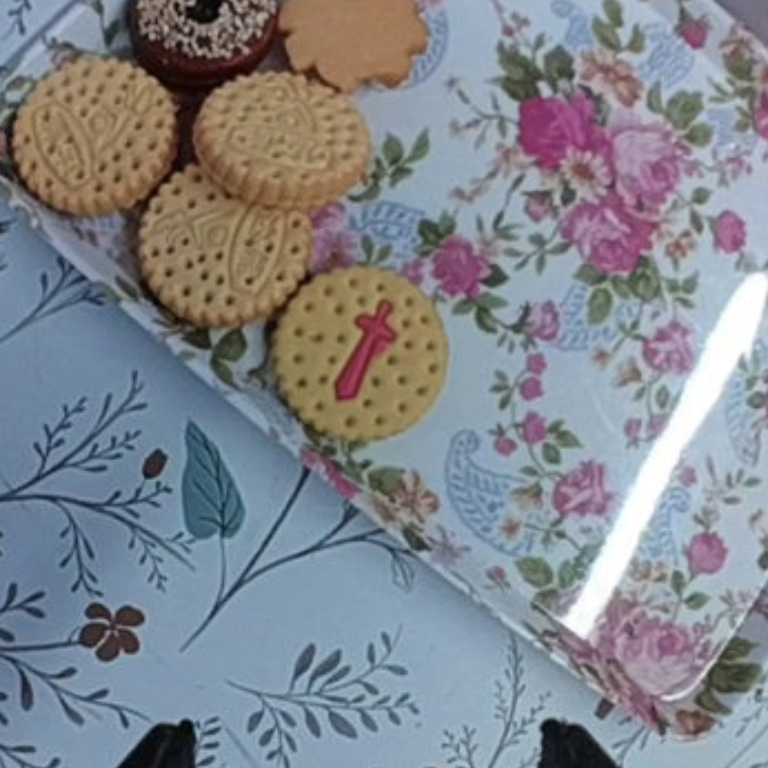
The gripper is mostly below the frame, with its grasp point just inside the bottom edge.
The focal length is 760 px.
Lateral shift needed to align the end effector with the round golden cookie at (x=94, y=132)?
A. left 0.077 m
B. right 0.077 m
A.
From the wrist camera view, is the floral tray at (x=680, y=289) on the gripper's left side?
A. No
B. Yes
A.
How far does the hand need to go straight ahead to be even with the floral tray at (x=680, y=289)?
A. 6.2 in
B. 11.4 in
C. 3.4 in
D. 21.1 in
A.
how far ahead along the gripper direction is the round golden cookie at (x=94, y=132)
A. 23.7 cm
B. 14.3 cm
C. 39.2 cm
B.
